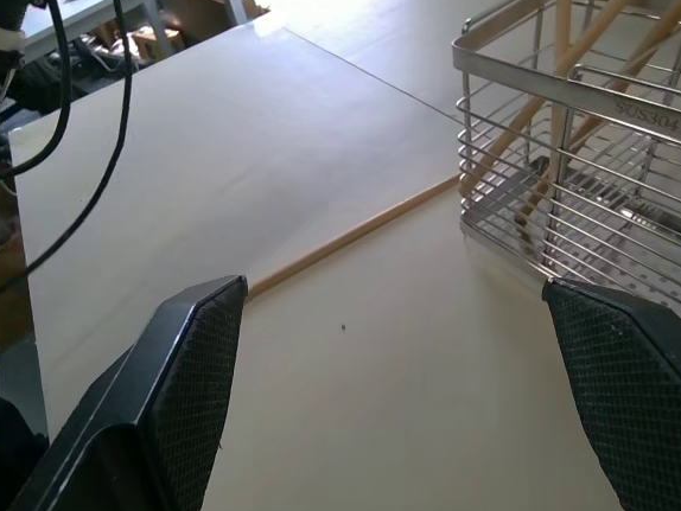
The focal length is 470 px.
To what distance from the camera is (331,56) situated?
1.899 feet

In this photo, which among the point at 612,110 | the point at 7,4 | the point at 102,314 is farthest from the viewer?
the point at 102,314

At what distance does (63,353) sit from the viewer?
0.34 metres

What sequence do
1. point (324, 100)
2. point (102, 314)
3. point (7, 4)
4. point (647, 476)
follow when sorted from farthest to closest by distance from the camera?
1. point (324, 100)
2. point (102, 314)
3. point (7, 4)
4. point (647, 476)

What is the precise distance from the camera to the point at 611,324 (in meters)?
0.08

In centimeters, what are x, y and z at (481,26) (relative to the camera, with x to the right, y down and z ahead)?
(7.1, -11.6, 23.8)

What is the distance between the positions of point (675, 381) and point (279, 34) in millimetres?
687

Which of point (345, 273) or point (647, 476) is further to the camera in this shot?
point (345, 273)

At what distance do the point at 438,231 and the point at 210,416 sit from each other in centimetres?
28.7

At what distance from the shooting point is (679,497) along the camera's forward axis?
63mm

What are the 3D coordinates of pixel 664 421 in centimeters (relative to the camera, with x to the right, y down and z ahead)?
(4.5, 2.3, 6.5)

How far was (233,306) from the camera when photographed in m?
0.09

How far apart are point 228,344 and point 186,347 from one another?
1.9cm

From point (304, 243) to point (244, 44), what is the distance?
0.43 m

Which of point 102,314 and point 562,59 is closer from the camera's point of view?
point 562,59

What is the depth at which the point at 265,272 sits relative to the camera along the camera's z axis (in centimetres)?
34.9

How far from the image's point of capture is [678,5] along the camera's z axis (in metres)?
0.21

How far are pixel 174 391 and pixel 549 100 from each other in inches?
7.88

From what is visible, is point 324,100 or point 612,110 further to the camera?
point 324,100

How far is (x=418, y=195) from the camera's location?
37.3cm

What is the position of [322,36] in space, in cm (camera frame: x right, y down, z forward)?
(-2.5, -29.4, 62.6)

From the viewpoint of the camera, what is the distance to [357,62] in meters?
0.55

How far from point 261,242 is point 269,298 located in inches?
2.34
